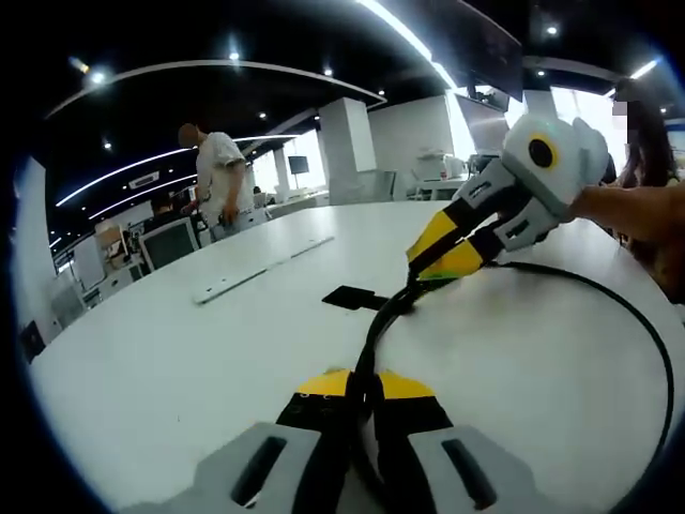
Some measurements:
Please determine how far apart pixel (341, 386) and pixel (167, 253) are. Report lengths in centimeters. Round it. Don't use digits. One hundred sixty-eight centimetres
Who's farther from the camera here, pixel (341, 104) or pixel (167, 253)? Pixel (341, 104)
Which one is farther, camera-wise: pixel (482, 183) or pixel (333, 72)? Pixel (333, 72)
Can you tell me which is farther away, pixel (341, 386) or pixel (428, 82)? Pixel (428, 82)
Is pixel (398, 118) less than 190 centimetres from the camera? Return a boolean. False
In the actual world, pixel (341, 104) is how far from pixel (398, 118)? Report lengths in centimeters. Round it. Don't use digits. One hundred thirty-five centimetres
